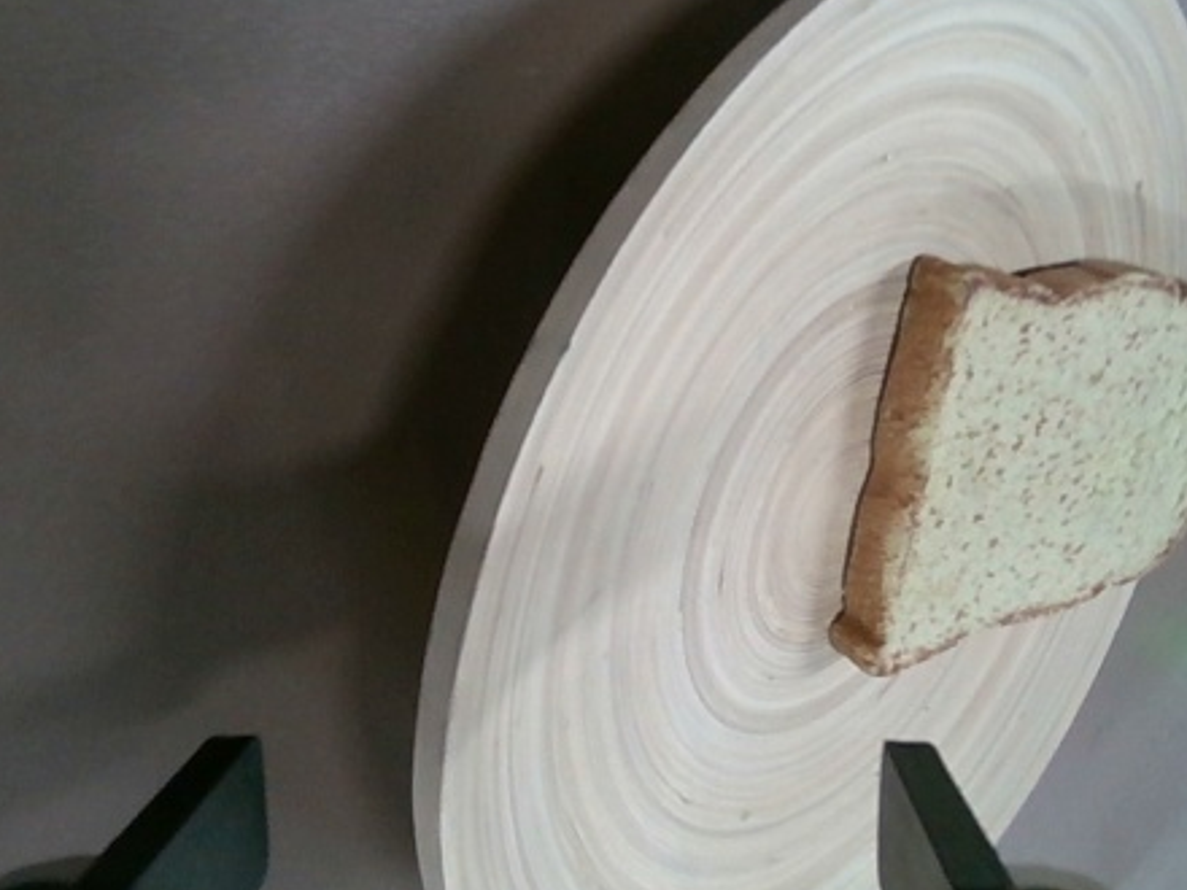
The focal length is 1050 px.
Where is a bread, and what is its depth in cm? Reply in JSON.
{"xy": [1056, 397], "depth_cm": 30.0}
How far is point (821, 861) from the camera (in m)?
0.320
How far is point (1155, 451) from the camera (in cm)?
34.4
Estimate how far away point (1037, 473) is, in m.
0.307
